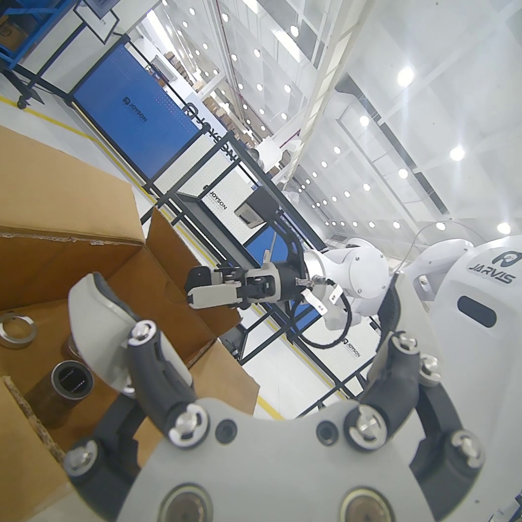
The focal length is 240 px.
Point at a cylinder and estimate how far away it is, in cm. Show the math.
Pixel: (68, 383)
Edge pixels: (44, 375), (75, 405)
Span in the image = √((75 - 44)² + (405 - 375)²) = 43 px
Real span ≈ 4.8 cm
Depth = focal length · real span / span in the image = 240 · 4.8 / 43 = 26.8 cm
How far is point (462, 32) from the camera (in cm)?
306.4
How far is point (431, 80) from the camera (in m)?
3.90
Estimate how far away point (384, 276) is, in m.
0.34
